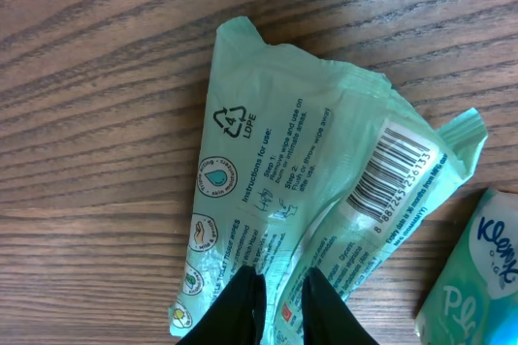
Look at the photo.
If this photo were flipped top to bottom, would the mint-green wipes packet at (507,297) appear to the right or left of the barcode?
(A) left (B) right
(B)
If the barcode is dragged toward the mint-green wipes packet at (507,297), which side of the barcode trails, right or left?
(A) left (B) right
(A)
